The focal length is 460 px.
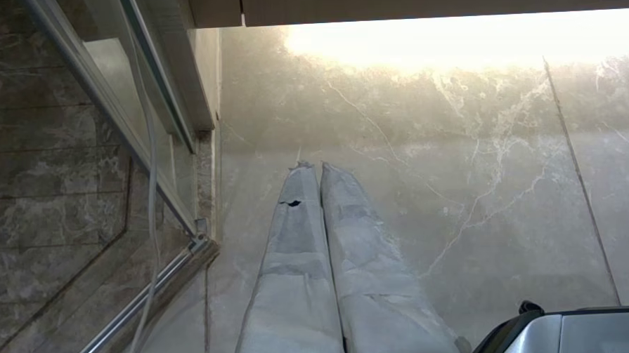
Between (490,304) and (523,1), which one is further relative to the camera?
(490,304)

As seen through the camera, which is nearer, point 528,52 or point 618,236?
point 618,236

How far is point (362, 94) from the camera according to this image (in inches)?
31.49

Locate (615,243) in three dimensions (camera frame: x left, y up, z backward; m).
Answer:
(-0.453, -0.103, -0.710)

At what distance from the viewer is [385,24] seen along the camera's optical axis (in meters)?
0.860

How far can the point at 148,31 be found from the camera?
18.10 inches

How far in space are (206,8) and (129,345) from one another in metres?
0.453

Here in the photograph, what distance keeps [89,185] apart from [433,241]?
534 mm

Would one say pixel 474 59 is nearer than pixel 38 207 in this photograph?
No

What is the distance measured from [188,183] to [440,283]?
397mm

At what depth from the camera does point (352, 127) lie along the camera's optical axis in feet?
2.533

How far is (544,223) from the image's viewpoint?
28.26 inches

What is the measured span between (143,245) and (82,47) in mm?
408

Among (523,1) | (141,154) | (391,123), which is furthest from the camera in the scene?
(391,123)

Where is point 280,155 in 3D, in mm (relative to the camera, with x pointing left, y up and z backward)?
(58, 33, -743)

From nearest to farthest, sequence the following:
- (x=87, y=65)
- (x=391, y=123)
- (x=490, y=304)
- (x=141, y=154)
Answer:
(x=87, y=65) → (x=141, y=154) → (x=490, y=304) → (x=391, y=123)

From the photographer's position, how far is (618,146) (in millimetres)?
779

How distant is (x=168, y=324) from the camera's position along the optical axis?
0.611m

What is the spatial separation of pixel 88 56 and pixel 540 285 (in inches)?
26.01

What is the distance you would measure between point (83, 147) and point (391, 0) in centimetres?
51.0

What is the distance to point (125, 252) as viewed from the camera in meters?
0.627

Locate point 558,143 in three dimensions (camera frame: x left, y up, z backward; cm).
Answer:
(-39.9, 5.2, -77.7)

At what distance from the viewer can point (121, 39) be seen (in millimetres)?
386
